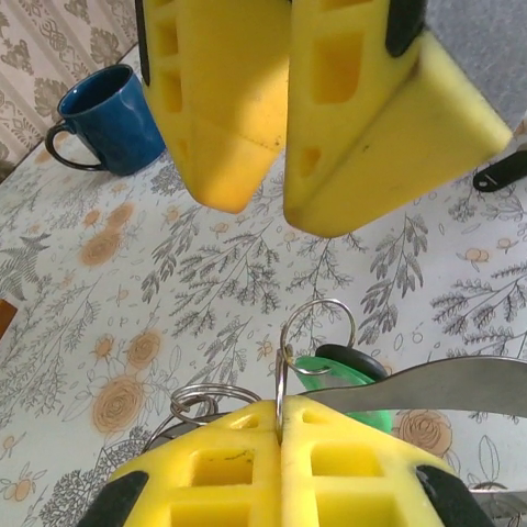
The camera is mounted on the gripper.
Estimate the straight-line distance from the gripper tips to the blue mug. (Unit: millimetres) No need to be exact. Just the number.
403
